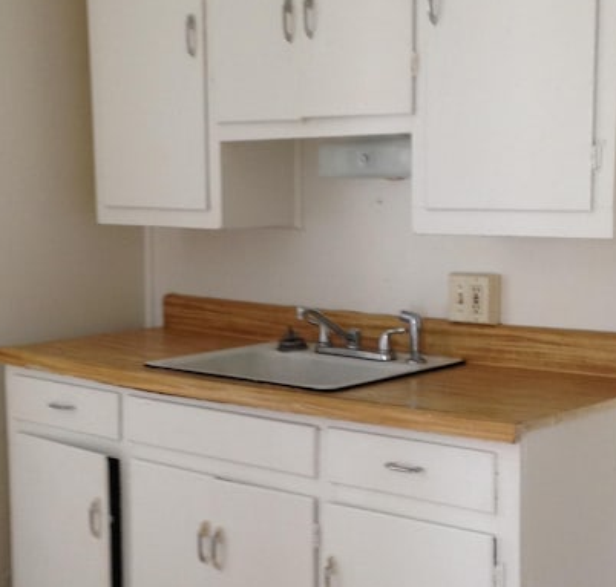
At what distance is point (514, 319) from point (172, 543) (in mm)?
920

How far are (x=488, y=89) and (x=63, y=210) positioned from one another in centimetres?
142

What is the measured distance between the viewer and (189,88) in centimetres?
288

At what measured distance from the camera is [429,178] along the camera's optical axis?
2404 millimetres

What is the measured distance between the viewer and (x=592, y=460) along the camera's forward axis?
2167 mm

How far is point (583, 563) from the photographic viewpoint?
216cm

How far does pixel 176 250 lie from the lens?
3.44m

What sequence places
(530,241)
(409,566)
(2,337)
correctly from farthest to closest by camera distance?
(2,337) > (530,241) > (409,566)

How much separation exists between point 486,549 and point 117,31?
1708mm

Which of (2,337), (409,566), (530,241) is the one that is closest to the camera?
(409,566)

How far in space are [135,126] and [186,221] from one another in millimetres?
287

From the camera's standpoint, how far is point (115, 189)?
3.09m

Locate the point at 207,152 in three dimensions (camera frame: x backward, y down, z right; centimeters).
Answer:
(-287, -35, -25)

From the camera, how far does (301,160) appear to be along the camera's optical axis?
305cm

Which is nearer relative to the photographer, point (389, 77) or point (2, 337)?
point (389, 77)

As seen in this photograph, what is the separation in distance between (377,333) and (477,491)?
2.91 feet

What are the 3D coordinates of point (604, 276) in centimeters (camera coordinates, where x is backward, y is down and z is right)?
(-248, -4, 63)

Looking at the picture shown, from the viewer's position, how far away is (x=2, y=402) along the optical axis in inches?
123

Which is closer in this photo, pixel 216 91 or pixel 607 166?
pixel 607 166

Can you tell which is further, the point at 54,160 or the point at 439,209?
the point at 54,160

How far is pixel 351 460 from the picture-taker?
222 cm

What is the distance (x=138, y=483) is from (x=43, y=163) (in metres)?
1.01

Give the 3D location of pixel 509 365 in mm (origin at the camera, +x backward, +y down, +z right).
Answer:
(-2619, 163, 455)
